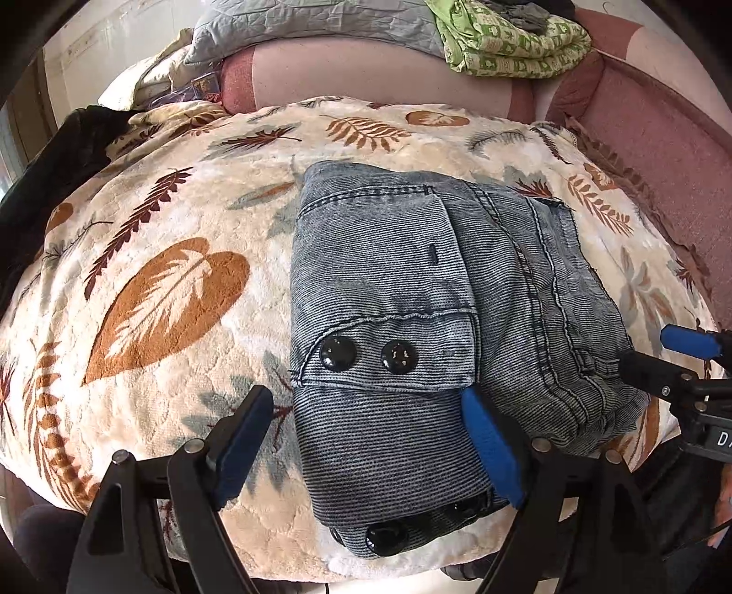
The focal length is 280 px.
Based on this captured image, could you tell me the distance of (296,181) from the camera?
0.845 feet

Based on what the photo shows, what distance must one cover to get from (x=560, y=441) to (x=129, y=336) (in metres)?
0.25

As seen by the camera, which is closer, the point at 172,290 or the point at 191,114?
the point at 172,290

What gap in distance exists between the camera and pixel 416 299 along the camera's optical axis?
115 mm

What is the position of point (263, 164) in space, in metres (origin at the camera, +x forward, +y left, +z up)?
(0.279, 0.118, 0.175)

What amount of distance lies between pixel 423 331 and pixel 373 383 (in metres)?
0.03

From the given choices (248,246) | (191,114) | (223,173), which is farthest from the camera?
(191,114)

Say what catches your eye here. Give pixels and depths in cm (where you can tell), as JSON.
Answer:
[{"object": "grey-blue denim pants", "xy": [425, 292], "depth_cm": 11.7}, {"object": "pink sofa", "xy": [663, 136]}, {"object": "green patterned cloth", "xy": [508, 46]}, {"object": "leaf-print blanket", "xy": [174, 255], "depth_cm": 19.2}, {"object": "grey quilted pillow", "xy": [320, 23]}]

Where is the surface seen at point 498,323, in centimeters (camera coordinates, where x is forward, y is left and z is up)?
(11.3, -5.9, -0.4)

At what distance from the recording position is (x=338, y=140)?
32.3cm

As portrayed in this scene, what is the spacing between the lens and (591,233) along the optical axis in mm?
241

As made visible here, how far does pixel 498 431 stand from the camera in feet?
0.25

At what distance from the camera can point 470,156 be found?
1.022 feet

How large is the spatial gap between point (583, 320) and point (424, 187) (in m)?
0.13

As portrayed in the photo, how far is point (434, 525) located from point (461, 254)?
115 mm

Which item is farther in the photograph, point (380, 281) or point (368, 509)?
point (380, 281)

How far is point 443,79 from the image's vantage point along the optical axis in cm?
45.4

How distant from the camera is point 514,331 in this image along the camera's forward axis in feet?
0.37
